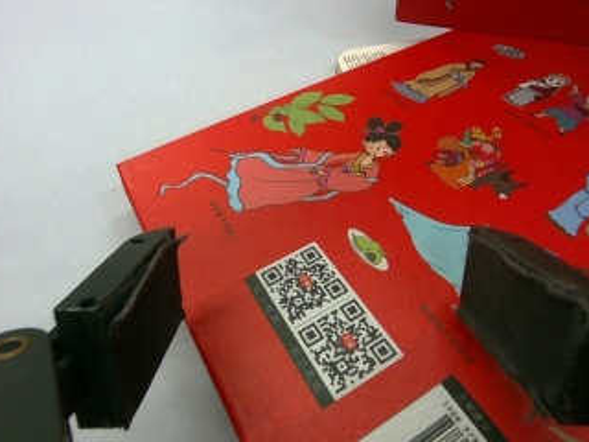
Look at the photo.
Distance from camera to the spot at <543, 43>: does it exceed 30 centimetres? no
what is distance between the QR code located at <324, 319> and the spot at <135, 341>
Answer in a sentence. As the crow flies, the QR code located at <324, 319> to the spot at <135, 341> is 5.4 centimetres.
How far away from the viewer does the spot at <170, 267> sit? Answer in a sentence. The spot at <170, 267> has a depth from the camera of 8.7 centimetres.
Find how much deeper the spot at <567, 150> is than the spot at <135, 341> in this image. Answer in a sentence. The spot at <567, 150> sits deeper in the scene than the spot at <135, 341>, by 7.6 centimetres.
Does the spot at <229, 367> or the spot at <494, 354> sit farther from the camera? Answer in a sentence. Of the two, the spot at <229, 367> and the spot at <494, 354>, the farther is the spot at <229, 367>.
Guess how far the QR code located at <324, 319> is from the lens. Answer in a sentence. The camera sees the QR code located at <324, 319> at a depth of 11.1 centimetres.
Compute the depth of the spot at <324, 120> in camera coordinates. Answer in a sentence. By my estimate, the spot at <324, 120> is 16.3 centimetres from the camera.
